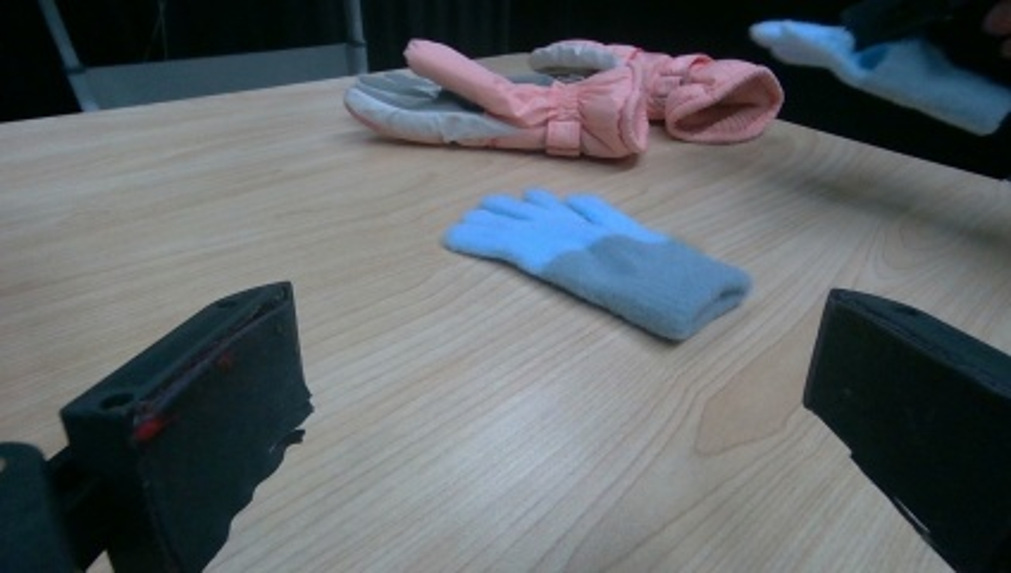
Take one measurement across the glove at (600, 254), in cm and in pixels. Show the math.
Physical size ≈ 13.2 cm
Opposite edges: (481, 205), (730, 309)
Apparent size = √((730 − 481)² + (309 − 205)²) = 270 px
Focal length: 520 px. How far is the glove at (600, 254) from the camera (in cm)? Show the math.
Depth = focal length × physical size ÷ apparent size = 520 × 13.2 ÷ 270 = 25.4 cm
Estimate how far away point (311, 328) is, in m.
0.198
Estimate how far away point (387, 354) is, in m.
0.188
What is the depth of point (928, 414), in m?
0.066
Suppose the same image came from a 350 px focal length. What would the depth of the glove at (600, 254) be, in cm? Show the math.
Depth = focal length × physical size ÷ apparent size = 350 × 13.2 ÷ 270 = 17.1 cm
